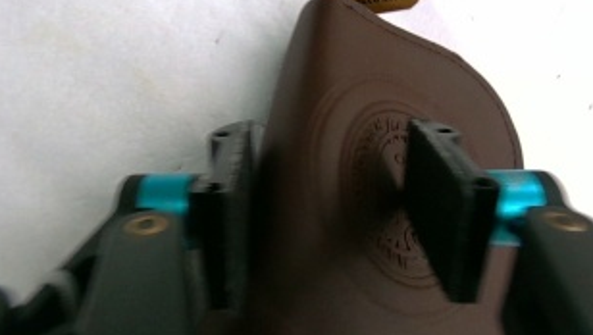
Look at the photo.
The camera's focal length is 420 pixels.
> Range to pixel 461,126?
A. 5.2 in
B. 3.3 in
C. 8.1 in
A
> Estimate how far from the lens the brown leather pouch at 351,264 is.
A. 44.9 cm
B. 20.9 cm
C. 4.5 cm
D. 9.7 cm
D
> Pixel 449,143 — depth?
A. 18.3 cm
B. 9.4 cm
B
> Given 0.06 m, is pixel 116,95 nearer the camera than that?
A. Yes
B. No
B
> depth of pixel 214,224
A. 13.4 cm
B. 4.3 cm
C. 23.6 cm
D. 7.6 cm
D
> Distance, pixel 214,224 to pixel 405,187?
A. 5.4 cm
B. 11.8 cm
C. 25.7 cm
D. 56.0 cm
A
